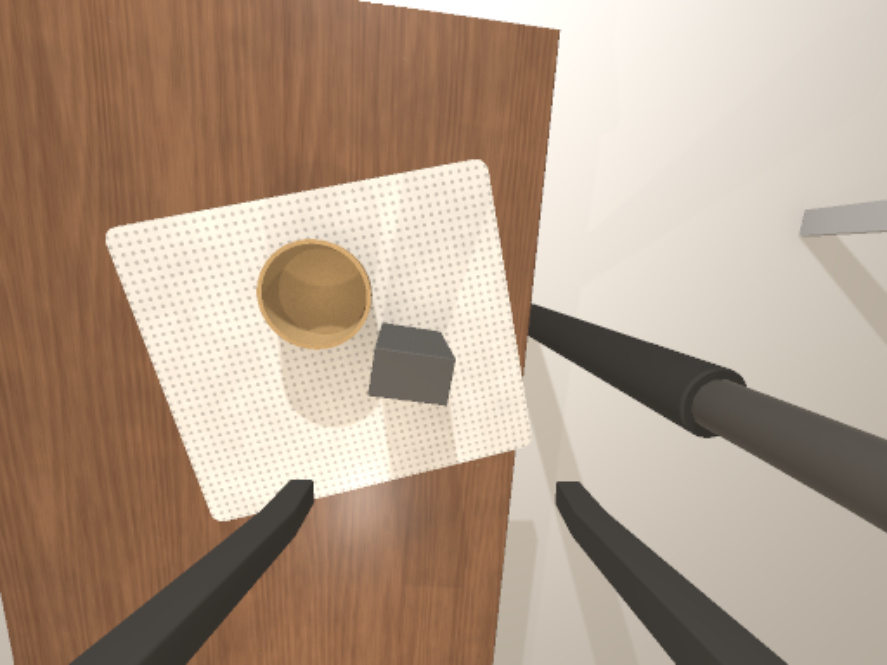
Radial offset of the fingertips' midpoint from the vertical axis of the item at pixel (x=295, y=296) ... 106mm
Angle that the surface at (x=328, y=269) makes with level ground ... 0°
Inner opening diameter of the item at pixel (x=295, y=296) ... 94mm
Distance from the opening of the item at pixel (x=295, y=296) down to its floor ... 39mm
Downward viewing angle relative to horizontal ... 77°
